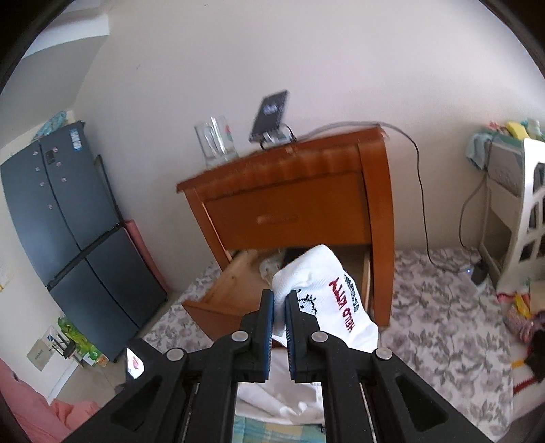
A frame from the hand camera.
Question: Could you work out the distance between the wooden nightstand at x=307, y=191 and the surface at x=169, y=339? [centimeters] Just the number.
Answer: 74.9

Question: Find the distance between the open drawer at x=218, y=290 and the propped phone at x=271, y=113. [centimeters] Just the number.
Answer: 44.4

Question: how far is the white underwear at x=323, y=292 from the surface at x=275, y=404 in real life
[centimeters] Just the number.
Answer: 28.7

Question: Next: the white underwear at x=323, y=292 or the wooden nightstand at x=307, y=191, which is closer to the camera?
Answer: white underwear

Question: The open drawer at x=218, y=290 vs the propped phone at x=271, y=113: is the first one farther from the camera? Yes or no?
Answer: yes

